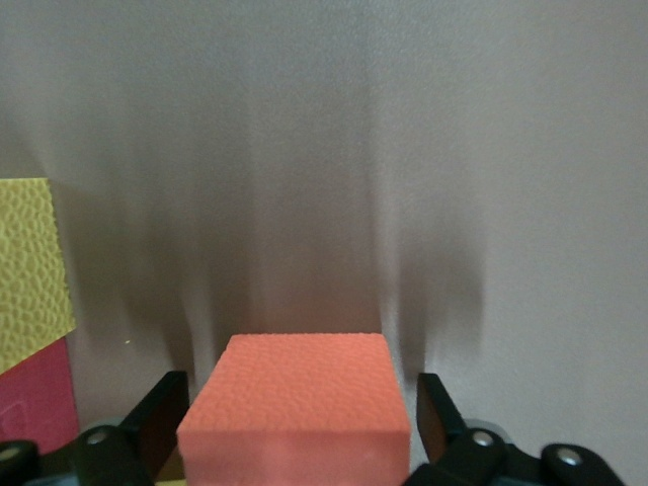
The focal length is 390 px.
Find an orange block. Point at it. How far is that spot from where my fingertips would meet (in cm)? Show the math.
Where the fingertips would meet: pixel (302, 395), depth ≈ 16.4 cm
Orange block: pixel (299, 406), depth ≈ 10.7 cm
Forward = object depth − fingertip depth = 10.7 − 16.4 = -5.7 cm
Right of the fingertips ≈ 0.3 cm
Down from the fingertips ≈ -1.9 cm
Straight-line distance = √(forward² + right² + down²) = √((-5.7)² + 0.3² + (-1.9)²) = 6.0 cm
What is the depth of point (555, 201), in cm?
13.9
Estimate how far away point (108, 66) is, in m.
0.134
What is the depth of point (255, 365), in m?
0.129
